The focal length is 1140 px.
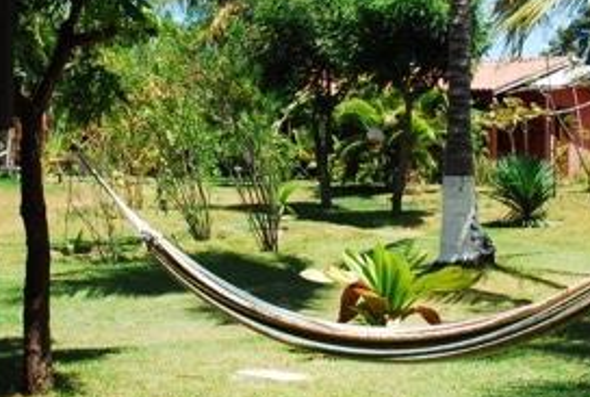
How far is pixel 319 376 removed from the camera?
270 inches

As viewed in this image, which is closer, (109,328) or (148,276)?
(109,328)

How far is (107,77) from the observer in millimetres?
7356

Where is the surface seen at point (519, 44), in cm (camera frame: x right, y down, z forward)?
(160, -110, 812)

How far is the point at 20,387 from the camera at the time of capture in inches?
244

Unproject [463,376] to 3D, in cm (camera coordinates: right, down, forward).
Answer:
(99, 104, 689)

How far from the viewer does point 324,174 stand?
748 inches

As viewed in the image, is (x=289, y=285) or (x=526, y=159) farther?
(x=526, y=159)

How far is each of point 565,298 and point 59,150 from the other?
9.59 metres

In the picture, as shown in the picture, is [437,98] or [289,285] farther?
[437,98]

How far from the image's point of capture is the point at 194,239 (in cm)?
1447

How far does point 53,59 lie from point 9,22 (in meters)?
1.55

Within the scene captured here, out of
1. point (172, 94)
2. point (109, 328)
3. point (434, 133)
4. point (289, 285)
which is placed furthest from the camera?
point (434, 133)

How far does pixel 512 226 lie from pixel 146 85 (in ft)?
19.2

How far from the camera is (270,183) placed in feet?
45.8

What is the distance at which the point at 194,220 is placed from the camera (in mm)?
14533

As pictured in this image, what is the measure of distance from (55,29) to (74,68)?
391 millimetres

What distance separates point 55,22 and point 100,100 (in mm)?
748

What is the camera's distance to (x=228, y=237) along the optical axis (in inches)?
587

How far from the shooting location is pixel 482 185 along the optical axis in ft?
74.2

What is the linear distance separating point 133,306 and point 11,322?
4.08 ft

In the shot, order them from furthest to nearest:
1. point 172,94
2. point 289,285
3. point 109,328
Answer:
point 172,94 > point 289,285 > point 109,328

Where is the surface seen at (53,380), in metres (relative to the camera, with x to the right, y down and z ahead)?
(-1.34, 1.00, 6.36)
